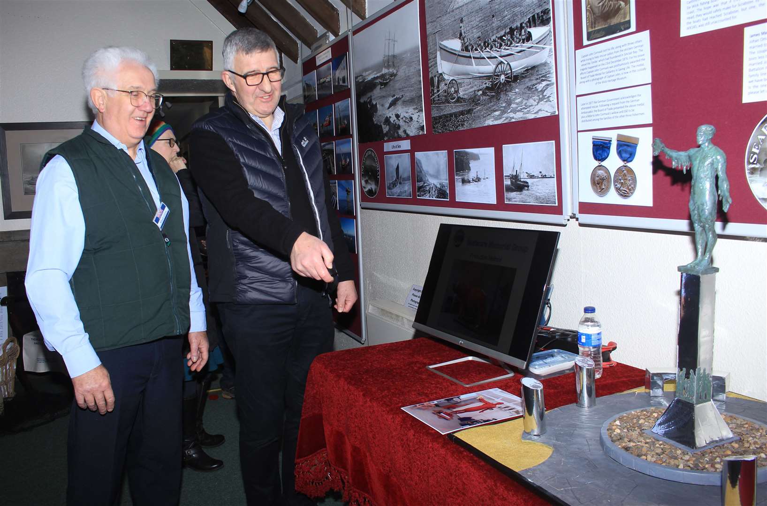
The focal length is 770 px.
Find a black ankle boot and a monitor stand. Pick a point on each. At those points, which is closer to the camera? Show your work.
Black ankle boot: at (192, 442), depth ≈ 330.4 cm
Monitor stand: at (472, 358), depth ≈ 224.7 cm
Compare the depths: 224.7 < 330.4
Answer: monitor stand
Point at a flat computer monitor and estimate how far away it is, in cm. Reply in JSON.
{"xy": [488, 289], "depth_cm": 209.5}
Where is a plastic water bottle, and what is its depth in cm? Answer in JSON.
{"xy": [590, 338], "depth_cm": 206.2}
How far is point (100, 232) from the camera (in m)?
2.061
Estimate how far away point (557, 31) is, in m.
2.213
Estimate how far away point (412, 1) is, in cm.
290.6
